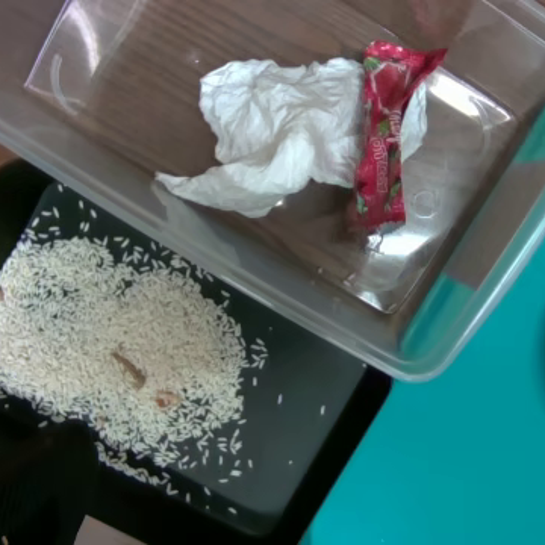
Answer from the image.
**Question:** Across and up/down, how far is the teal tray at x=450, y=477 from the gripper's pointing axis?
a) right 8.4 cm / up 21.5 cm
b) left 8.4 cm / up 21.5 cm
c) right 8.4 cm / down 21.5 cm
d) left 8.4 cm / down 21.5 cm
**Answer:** c

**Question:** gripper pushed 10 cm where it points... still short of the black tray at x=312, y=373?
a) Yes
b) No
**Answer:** a

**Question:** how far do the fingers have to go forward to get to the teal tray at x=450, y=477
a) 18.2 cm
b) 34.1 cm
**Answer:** a

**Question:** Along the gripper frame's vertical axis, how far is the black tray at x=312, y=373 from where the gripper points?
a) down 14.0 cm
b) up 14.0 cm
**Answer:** a

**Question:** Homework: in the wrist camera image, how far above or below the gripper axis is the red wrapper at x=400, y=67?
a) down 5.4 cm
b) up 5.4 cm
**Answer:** b

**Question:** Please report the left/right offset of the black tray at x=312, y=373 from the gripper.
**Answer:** left 1.5 cm

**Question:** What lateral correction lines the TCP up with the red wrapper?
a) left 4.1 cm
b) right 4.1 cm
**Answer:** b

